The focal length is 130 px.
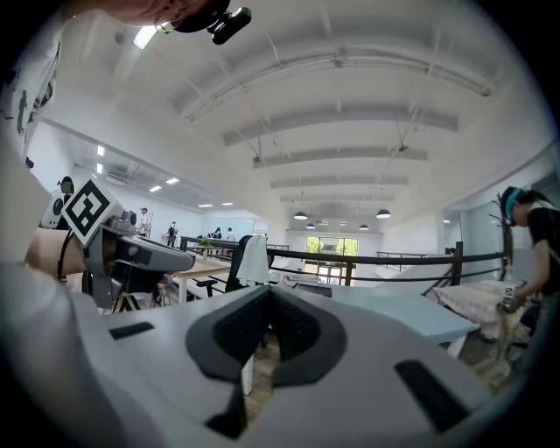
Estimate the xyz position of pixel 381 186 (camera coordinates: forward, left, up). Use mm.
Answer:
(4755, -4474, 1570)

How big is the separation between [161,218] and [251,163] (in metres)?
4.86

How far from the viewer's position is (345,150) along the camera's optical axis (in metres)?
3.47

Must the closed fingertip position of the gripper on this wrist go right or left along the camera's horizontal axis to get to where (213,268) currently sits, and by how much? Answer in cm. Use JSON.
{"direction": "left", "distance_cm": 72.8}

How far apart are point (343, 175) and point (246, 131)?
3.91m

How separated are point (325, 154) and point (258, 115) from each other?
7.480ft

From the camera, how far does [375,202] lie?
589.3 cm

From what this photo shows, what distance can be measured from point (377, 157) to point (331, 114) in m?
2.08

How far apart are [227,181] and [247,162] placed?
3.671 feet

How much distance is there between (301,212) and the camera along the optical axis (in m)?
5.24

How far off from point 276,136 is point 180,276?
3735 millimetres

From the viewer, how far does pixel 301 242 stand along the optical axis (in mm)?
7479

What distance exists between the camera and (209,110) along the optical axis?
77.46 inches

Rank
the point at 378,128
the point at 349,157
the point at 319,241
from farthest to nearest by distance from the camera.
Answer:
the point at 319,241
the point at 349,157
the point at 378,128

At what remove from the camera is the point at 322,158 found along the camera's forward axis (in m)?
3.75

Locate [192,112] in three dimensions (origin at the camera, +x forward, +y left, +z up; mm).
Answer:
(1957, 1722, 2267)

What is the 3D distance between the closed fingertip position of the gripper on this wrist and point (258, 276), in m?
1.34

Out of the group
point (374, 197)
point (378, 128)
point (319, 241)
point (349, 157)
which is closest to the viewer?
point (378, 128)

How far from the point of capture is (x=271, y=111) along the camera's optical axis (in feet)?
7.85

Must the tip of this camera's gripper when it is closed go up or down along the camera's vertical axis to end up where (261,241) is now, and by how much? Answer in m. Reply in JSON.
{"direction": "down", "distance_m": 0.160}

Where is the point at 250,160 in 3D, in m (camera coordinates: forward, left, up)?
(4.297, 0.920, 2.173)

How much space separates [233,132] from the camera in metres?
3.00

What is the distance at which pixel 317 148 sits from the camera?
141.52 inches

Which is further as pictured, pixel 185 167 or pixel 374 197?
pixel 374 197

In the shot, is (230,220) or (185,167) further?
(230,220)

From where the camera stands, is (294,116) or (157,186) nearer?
(294,116)

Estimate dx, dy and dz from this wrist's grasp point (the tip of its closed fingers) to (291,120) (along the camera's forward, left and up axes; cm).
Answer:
(244.8, -33.7, 238.7)
